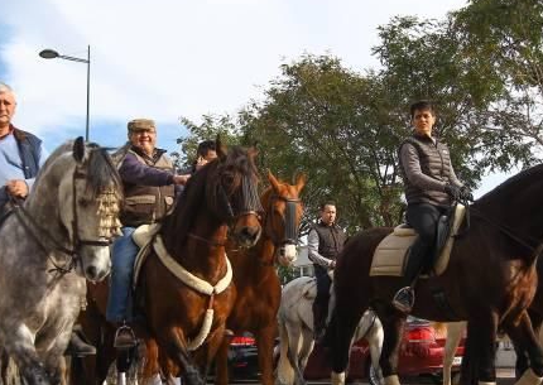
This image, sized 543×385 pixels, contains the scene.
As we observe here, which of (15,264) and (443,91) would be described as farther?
(443,91)

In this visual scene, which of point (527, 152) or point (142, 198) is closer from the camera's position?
point (142, 198)

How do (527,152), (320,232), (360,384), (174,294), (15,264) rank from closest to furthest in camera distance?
(15,264), (174,294), (320,232), (360,384), (527,152)

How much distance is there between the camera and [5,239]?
19.1 ft

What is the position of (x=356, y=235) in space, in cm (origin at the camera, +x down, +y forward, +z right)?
(53, 988, 105)

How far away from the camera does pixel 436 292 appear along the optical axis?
27.0 feet

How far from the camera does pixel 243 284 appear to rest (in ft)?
26.7

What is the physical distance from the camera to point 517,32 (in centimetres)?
2070

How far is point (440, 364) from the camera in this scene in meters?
16.5

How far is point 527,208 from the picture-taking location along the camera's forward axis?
7.69 metres

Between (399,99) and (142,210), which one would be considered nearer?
(142,210)

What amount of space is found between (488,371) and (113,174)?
3.95 metres

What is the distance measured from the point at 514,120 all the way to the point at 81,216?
19.7 metres

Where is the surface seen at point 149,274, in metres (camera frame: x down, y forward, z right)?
(0.73, 7.10, -1.07)

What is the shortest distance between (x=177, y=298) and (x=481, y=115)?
1901 cm

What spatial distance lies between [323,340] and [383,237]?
174 cm

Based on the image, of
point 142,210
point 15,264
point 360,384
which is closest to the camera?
point 15,264

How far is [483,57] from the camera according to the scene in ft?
72.1

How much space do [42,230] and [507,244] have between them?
431 cm

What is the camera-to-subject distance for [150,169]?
25.1 ft

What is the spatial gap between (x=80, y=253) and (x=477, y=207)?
424 centimetres

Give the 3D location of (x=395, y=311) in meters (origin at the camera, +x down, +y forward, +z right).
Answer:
(1.38, 9.29, 1.45)

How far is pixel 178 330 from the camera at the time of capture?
6.74 metres
